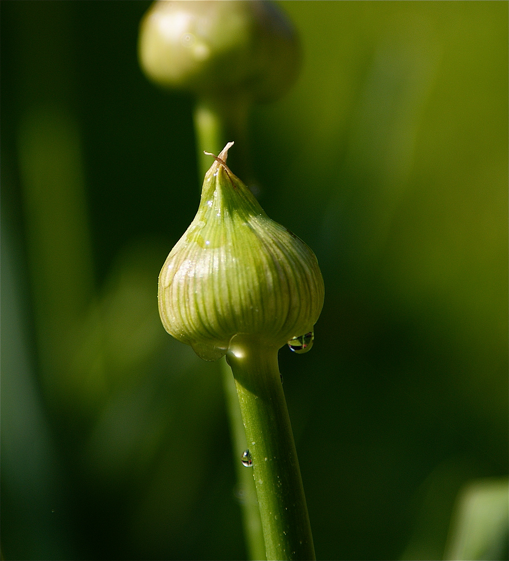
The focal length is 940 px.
Find the true width of the translucent papery sheath @ (x=237, y=274). Give it in millimetres. Roughly is fine. Just the number.
23

Depth reading at the translucent papery sheath @ (x=237, y=274)? Give it in millimetres. Roughly is fine. Just the number.
134

